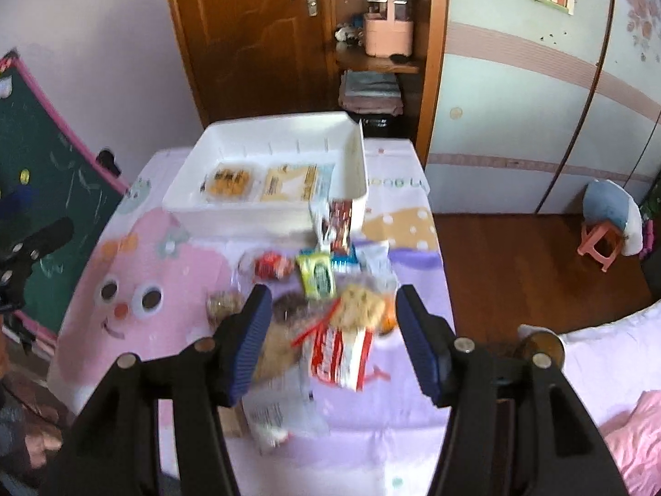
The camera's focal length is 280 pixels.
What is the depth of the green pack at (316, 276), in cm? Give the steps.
Physical span: about 4.0 cm
Endpoints: (302, 279), (333, 273)
Apparent span = sqrt((333 - 302)^2 + (279 - 273)^2) = 32 px
Depth = focal length * physical span / apparent span = 280 * 4.0 / 32 = 35.0 cm
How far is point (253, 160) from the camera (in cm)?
57.0
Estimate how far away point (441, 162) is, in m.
1.07
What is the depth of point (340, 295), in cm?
32.8
